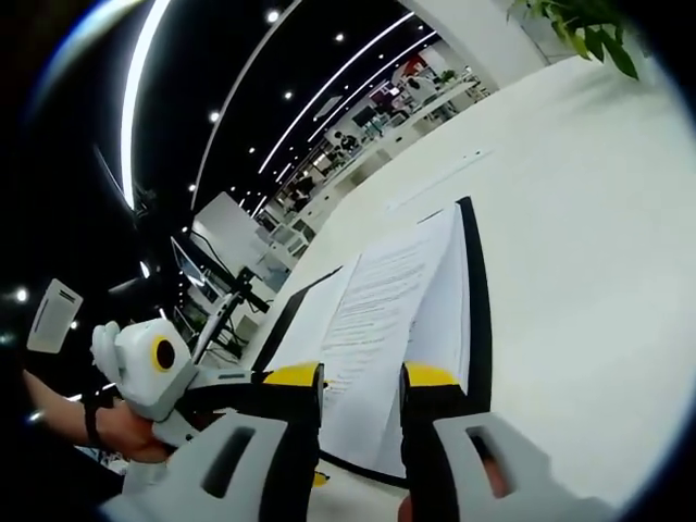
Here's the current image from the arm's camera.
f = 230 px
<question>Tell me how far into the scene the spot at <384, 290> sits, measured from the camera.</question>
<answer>That's 0.26 meters.</answer>
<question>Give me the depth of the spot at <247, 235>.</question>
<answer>Its depth is about 4.33 meters.</answer>
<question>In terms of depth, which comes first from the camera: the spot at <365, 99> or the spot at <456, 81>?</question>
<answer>the spot at <456, 81></answer>
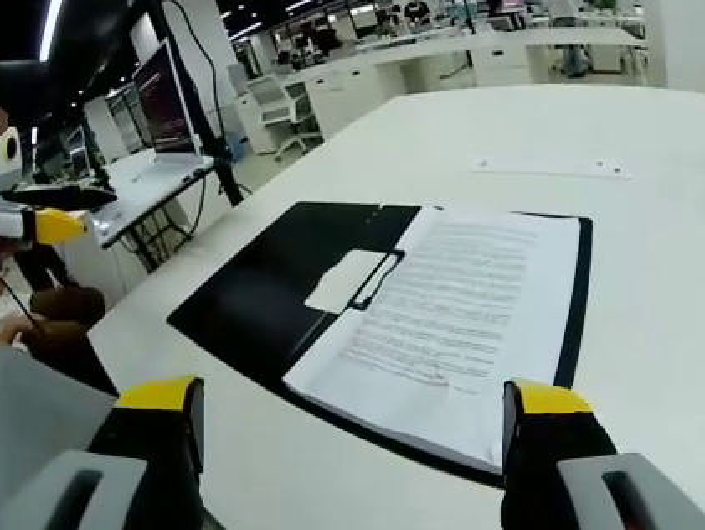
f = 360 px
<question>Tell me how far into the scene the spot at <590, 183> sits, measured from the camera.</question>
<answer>That's 0.41 meters.</answer>
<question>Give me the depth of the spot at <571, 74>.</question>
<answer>Its depth is about 3.30 meters.</answer>
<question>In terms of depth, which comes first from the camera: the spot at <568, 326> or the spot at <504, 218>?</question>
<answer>the spot at <568, 326></answer>
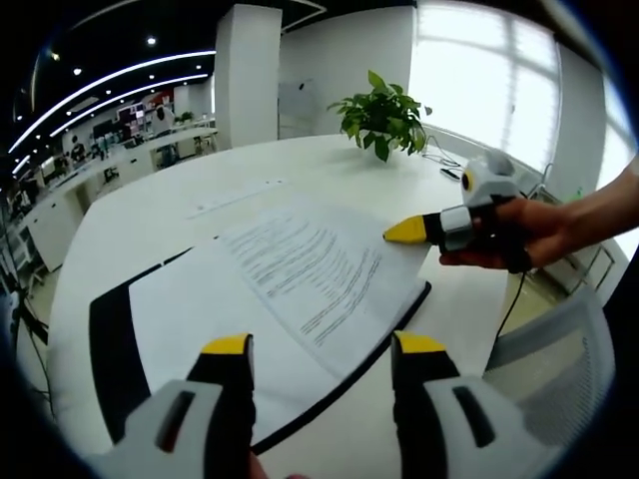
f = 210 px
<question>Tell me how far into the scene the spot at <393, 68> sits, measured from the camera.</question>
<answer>That's 1.74 meters.</answer>
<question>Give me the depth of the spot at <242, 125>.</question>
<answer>Its depth is about 2.36 meters.</answer>
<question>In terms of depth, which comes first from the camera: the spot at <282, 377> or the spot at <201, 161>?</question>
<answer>the spot at <282, 377></answer>
